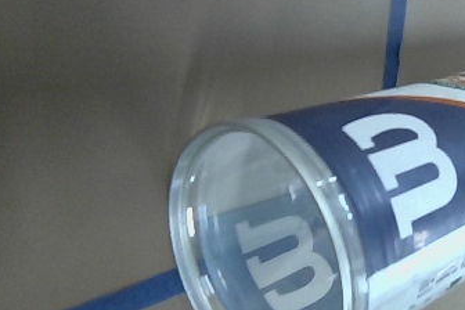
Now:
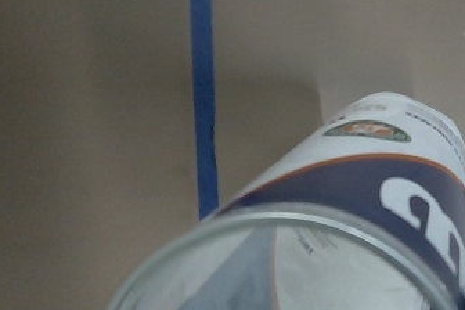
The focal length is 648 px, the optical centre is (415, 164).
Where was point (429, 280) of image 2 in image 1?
moved
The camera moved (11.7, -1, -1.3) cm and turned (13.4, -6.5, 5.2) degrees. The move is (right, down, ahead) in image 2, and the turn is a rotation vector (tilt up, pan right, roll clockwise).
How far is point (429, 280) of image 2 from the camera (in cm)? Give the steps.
Same point in image 1: it moved, so can't triangulate
Depth by eye ≈ 13.8 cm
